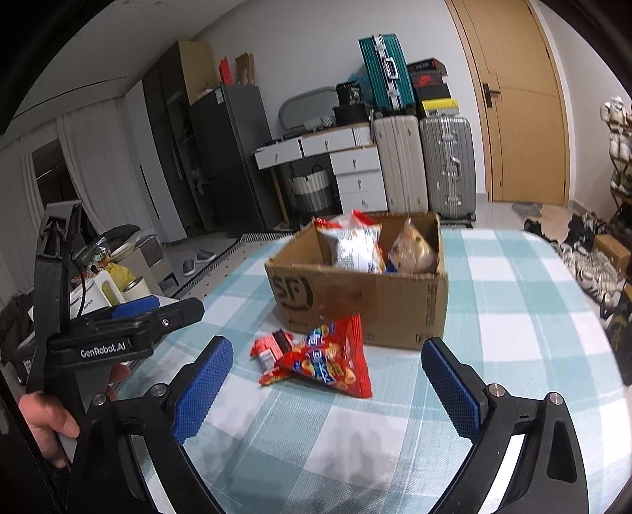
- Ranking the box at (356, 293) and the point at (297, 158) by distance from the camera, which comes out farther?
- the point at (297, 158)
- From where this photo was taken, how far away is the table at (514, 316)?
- approximately 26.7 centimetres
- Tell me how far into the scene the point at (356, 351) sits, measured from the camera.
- approximately 23.9 centimetres
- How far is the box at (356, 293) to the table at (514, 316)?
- approximately 23.9 centimetres
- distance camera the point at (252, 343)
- approximately 35.7 centimetres
